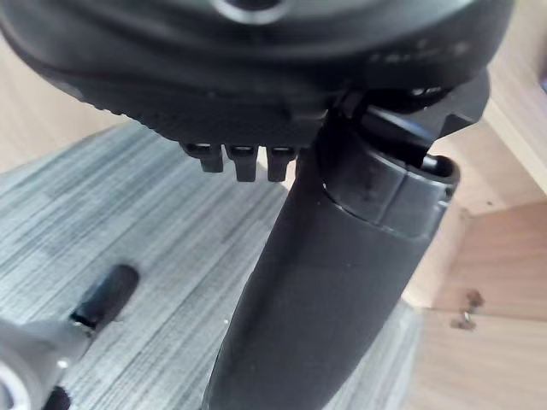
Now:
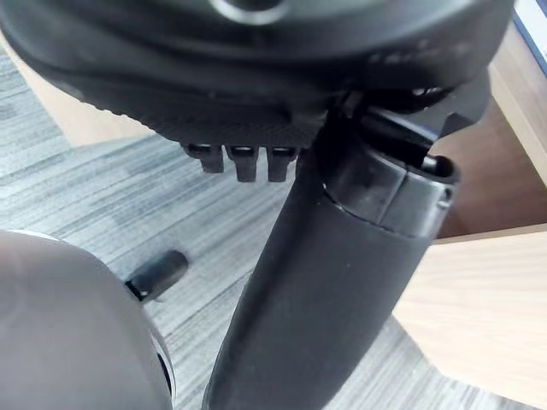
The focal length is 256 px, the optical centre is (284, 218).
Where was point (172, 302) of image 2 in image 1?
[133, 321]
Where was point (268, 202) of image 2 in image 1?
[216, 192]
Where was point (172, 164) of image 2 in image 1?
[98, 176]
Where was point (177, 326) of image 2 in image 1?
[145, 344]
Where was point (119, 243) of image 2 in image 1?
[57, 274]
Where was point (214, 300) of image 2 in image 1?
[180, 307]
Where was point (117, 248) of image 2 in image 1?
[56, 281]
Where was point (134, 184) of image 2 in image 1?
[58, 208]
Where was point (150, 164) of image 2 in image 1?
[71, 182]
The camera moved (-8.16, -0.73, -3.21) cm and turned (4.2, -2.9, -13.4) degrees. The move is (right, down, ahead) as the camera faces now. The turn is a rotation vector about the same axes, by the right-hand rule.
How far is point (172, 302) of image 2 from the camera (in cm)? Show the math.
In image 1: (133, 321)
Lens distortion: small
Without the rotation = (133, 321) rotated by (-4.2, 2.9, 13.4) degrees = (125, 303)
Shift in x = 125 − 172 = -47 px
Pixels from centre = 125 − 284 = -159 px
Depth = (focal length × move right − pixels from centre × move ahead) ÷ shift = (256 × (-8.16) − (-159) × (-3.21)) ÷ (-47) = (-2088.96 − 510.39) ÷ (-47) = -2599.35 ÷ (-47) = 55.3 cm
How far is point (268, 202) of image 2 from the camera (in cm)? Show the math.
In image 1: (216, 192)
Lens distortion: small
Without the rotation = (216, 192) rotated by (-4.2, 2.9, 13.4) degrees = (236, 198)
Shift in x = 236 − 268 = -32 px
Pixels from centre = 236 − 284 = -48 px
Depth = (focal length × move right − pixels from centre × move ahead) ÷ shift = (256 × (-8.16) − (-48) × (-3.21)) ÷ (-32) = (-2088.96 − 154.08) ÷ (-32) = -2243.04 ÷ (-32) = 70.1 cm
